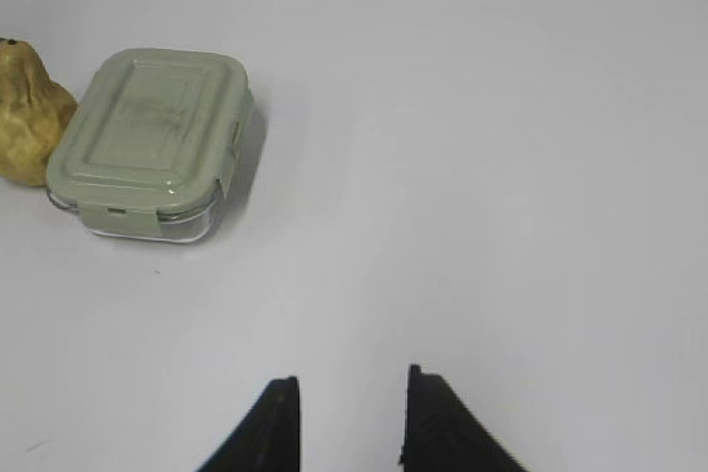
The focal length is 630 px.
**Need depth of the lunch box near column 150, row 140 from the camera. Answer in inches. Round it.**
15 in.

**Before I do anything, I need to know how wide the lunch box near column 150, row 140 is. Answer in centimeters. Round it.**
11 cm.

